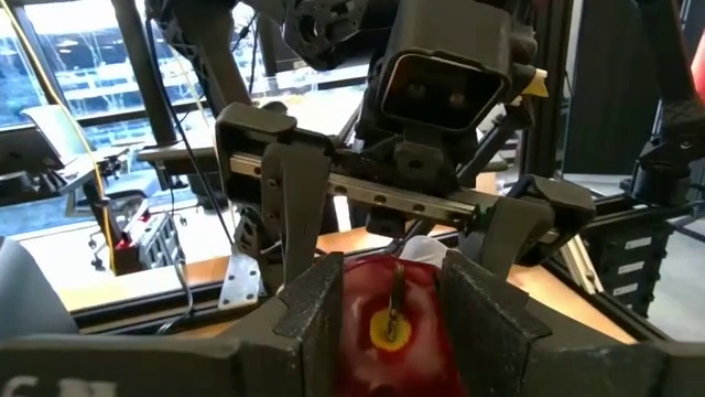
<question>Give the depth of the spot at x=679, y=135 relative to the camera. Use mm.</question>
<answer>487 mm.</answer>
<question>Would you say the spot at x=134, y=216 or the spot at x=529, y=280 is farther from the camera?</question>
<answer>The spot at x=134, y=216.</answer>
<question>In three-dimensional space, how far apart are the spot at x=589, y=143 and the spot at x=134, y=216, in mm?</question>
<answer>2809 mm.</answer>
<question>Given 5000 mm, is the spot at x=589, y=143 nearer the camera than that?</question>
<answer>Yes.</answer>
<question>What's the depth to the spot at x=11, y=163, in mm?</question>
<answer>1693 mm.</answer>
<question>Which one is closer up, the spot at x=635, y=190 or the spot at x=570, y=260?</question>
<answer>The spot at x=570, y=260.</answer>
